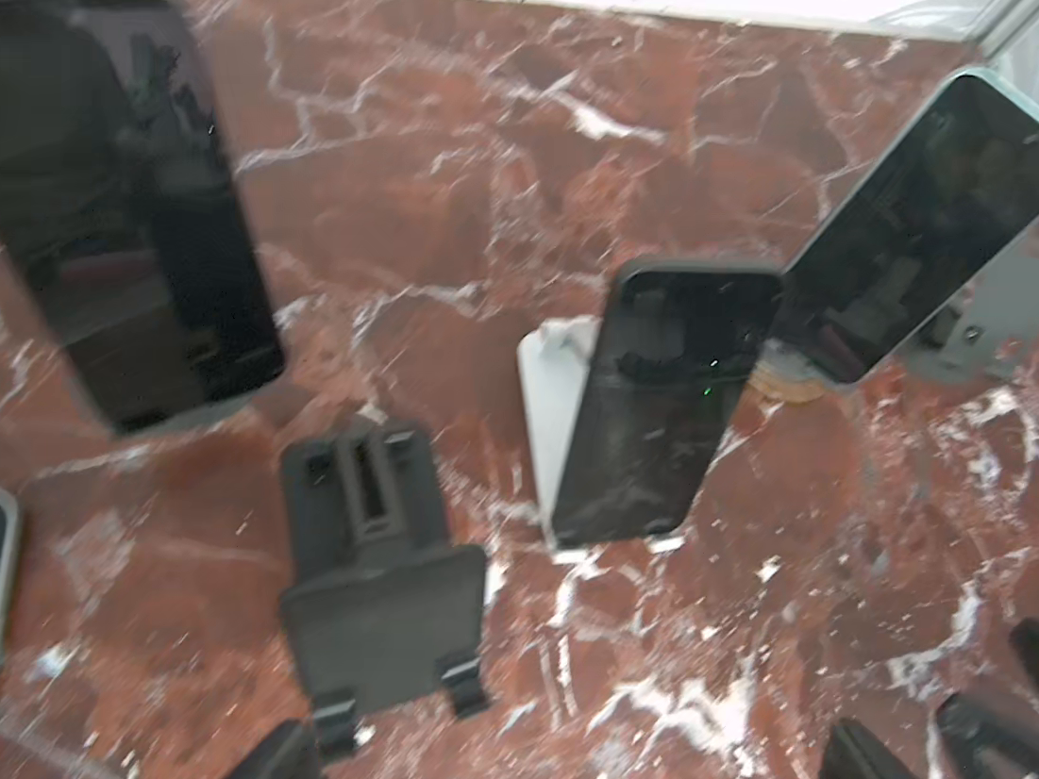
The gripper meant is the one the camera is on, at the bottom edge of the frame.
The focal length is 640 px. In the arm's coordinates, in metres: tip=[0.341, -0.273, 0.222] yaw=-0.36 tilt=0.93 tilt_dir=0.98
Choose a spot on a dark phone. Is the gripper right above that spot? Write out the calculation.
Dark phone: pixel (684, 326)
Where the gripper would land: (425, 727)
Offset right in the image ~ 0.070 m
Offset up in the image ~ 0.126 m
Image right, in the arm's axes = (cos(yaw), sin(yaw)) = (cos(-0.36), sin(-0.36)) = (0.936, -0.352)
Image up, in the arm's axes = (-sin(yaw), cos(yaw)) = (0.352, 0.936)
Move = offset right * image right + offset up * image up = 0.070 * (0.936, -0.352) + 0.126 * (0.352, 0.936) = (0.110, 0.093) m
Goal = tip + move = (0.341, -0.273) + (0.110, 0.093) = (0.451, -0.180) m
Distance to move = sqrt(0.110**2 + 0.093**2) = 0.144 m
Lined up (within 0.02 m)? 0.144 >= 0.02, so no
